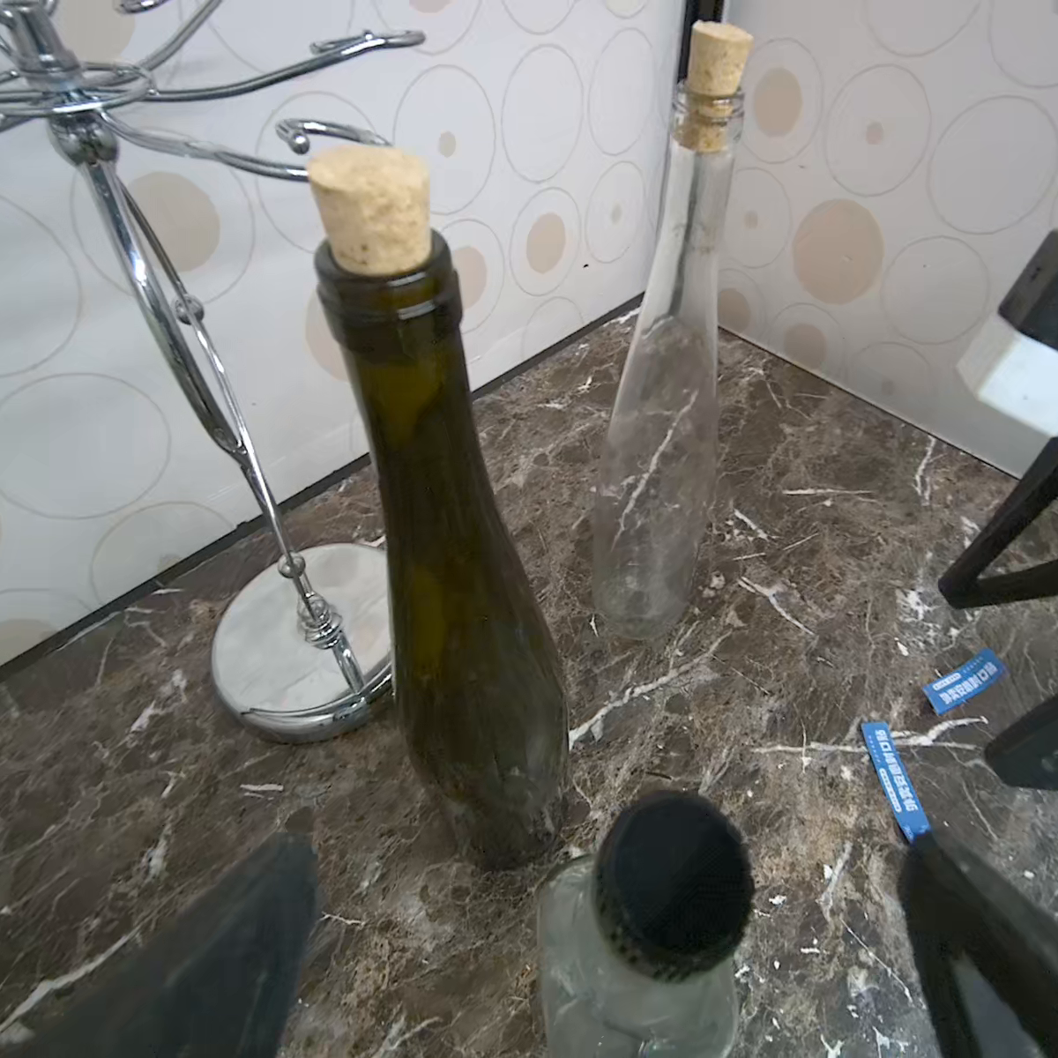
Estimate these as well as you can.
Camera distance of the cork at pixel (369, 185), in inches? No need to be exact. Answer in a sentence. From where the picture was taken, the cork at pixel (369, 185) is about 4 in away.
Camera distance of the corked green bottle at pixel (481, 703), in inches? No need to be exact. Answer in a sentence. From where the picture was taken, the corked green bottle at pixel (481, 703) is about 9 in away.
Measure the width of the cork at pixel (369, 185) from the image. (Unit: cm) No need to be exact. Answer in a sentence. The cork at pixel (369, 185) is approximately 2 cm in width.
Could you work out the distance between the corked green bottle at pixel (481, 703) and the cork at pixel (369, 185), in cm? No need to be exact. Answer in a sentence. The segment joining the corked green bottle at pixel (481, 703) and the cork at pixel (369, 185) has a length of 16 cm.
